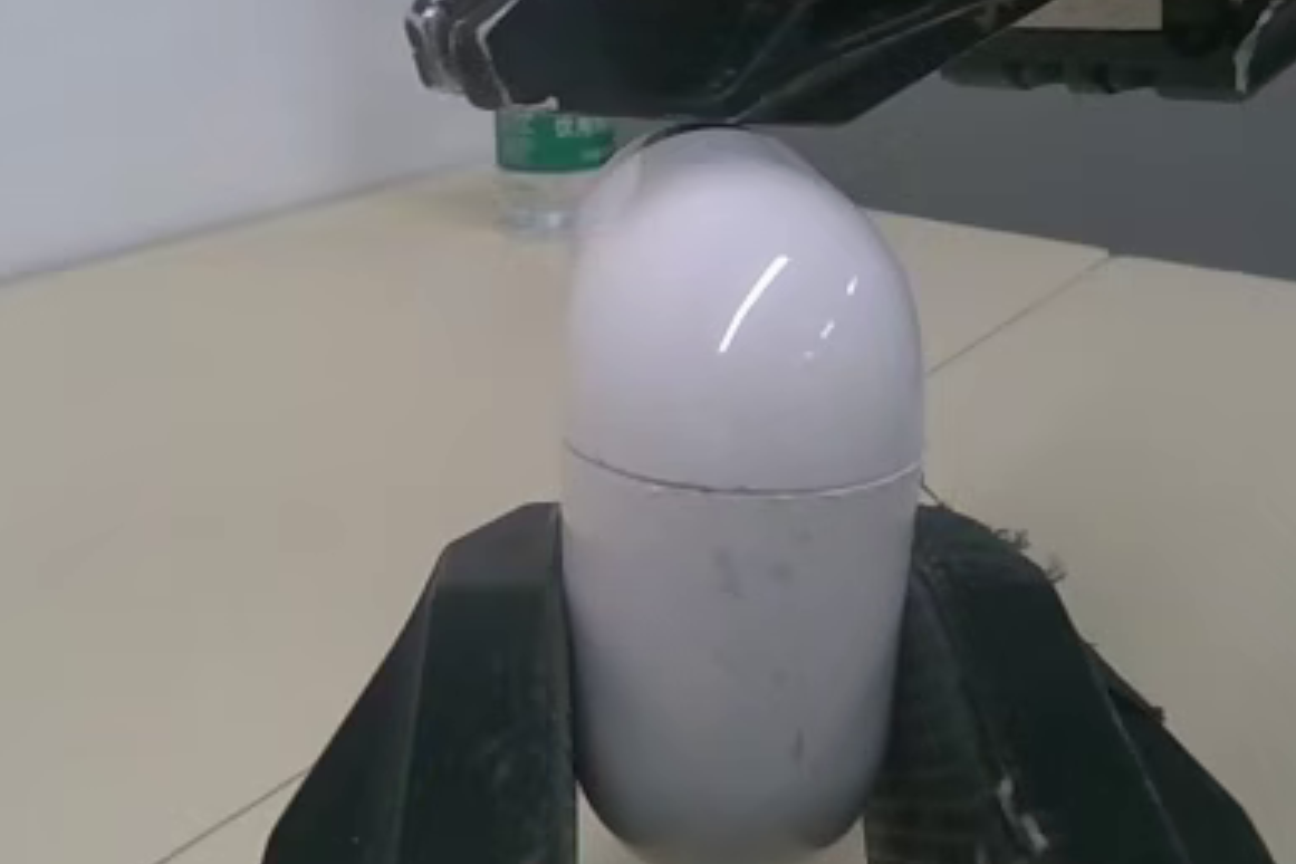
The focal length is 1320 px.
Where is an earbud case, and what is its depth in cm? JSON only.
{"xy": [738, 467], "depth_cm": 6.9}
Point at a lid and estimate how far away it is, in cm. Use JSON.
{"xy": [745, 313], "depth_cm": 7.0}
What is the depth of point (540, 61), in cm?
8.3
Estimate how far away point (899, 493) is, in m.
0.073
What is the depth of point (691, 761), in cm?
7.5
